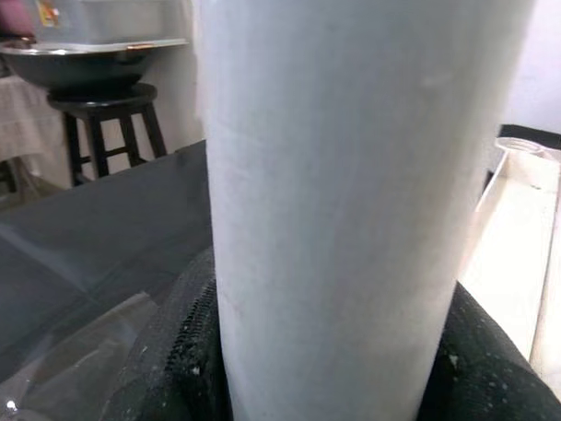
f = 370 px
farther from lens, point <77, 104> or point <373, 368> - point <77, 104>
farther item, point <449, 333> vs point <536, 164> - point <536, 164>
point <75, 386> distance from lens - 18cm
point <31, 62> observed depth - 81cm
